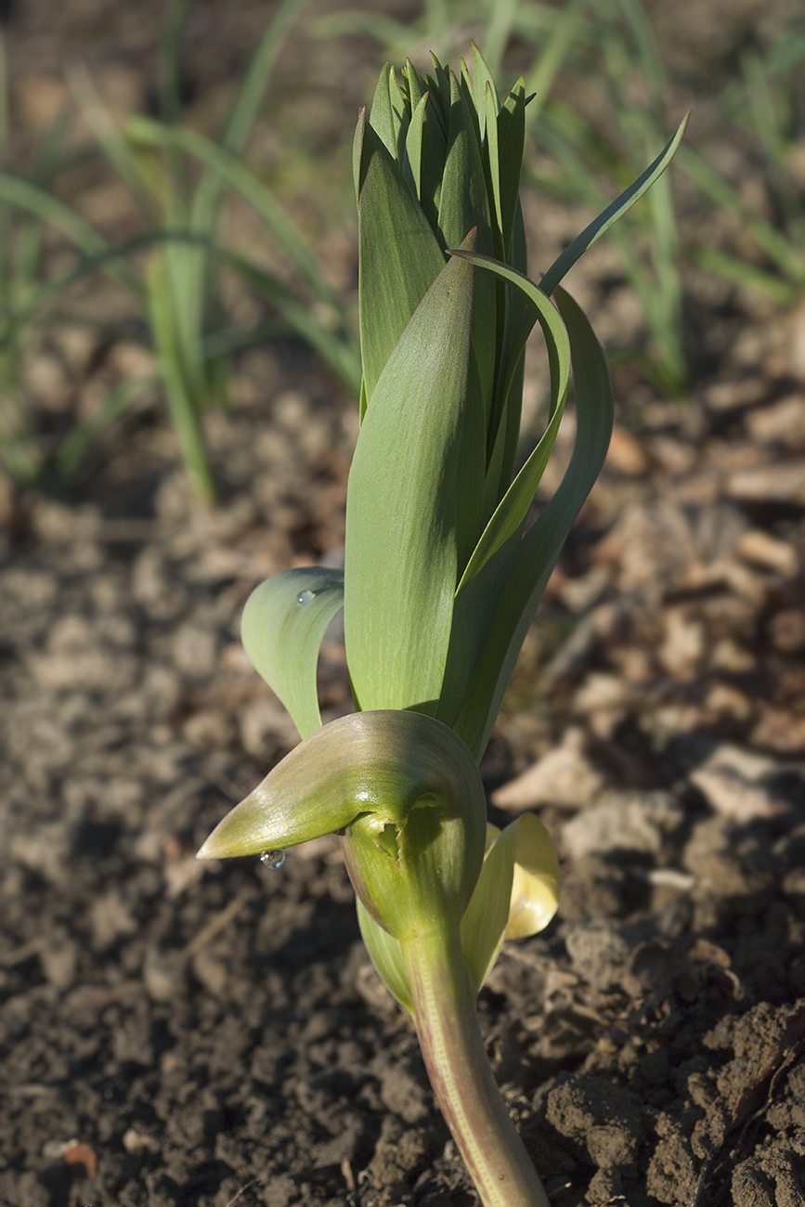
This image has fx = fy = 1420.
What is the depth value of the curved leaf seen at [538, 542]?

approx. 0.244 m

Tell me how wide the green leaf seen at [409, 506] is.

approx. 0.017 m

Please estimate the real-world length of the green leaf seen at [409, 506], taking its longest visible dimension.

approx. 0.082 m

